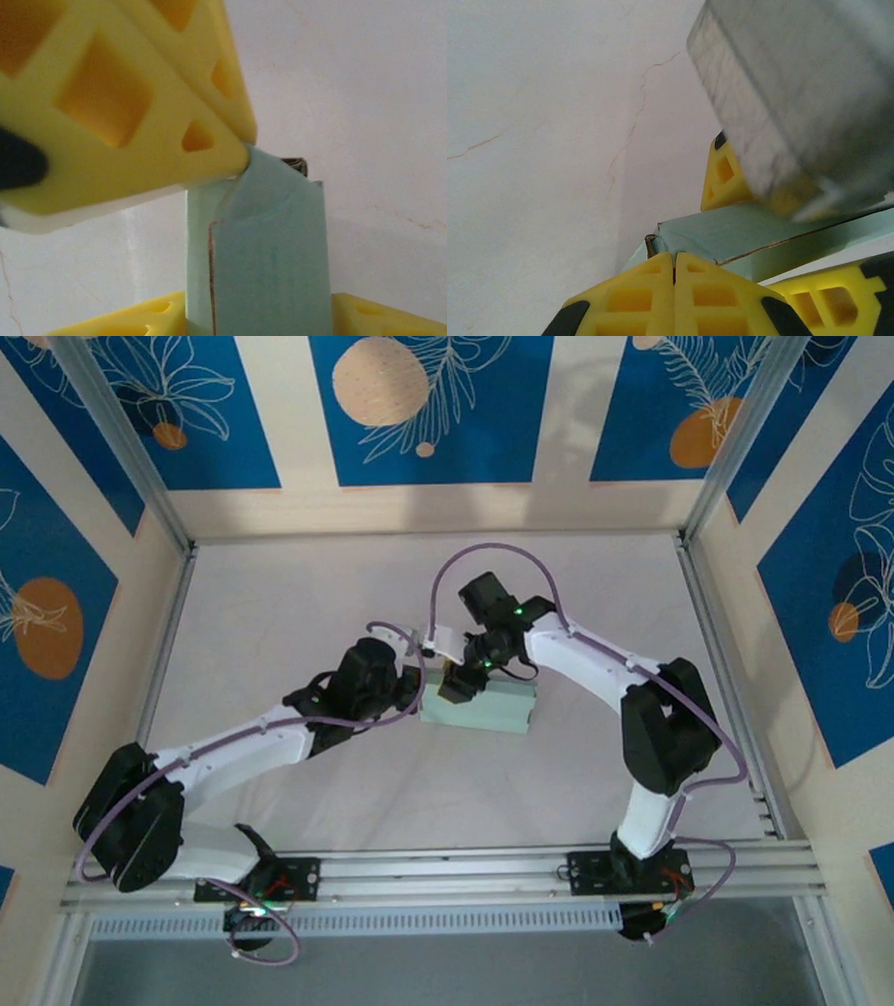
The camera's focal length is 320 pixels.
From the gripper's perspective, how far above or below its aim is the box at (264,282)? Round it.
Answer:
Up by 3 centimetres
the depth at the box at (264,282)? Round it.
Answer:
About 6 centimetres
